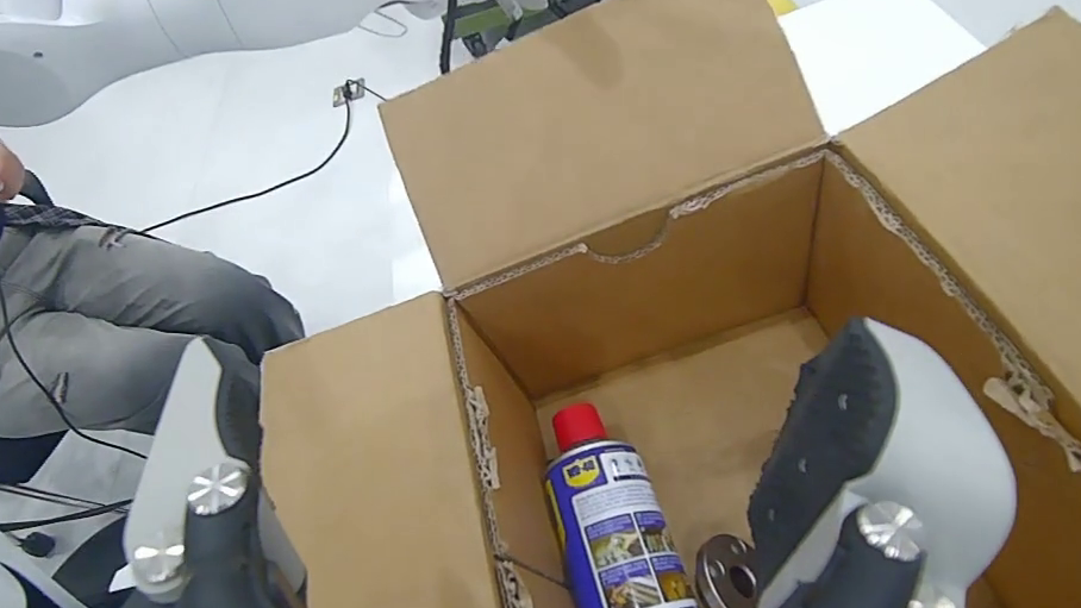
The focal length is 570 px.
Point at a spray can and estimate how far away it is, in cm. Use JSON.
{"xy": [614, 539], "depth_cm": 31.7}
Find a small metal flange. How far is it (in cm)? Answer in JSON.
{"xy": [725, 581], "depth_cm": 31.9}
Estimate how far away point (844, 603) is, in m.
0.063
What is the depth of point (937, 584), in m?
0.071
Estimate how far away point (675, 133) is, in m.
0.318
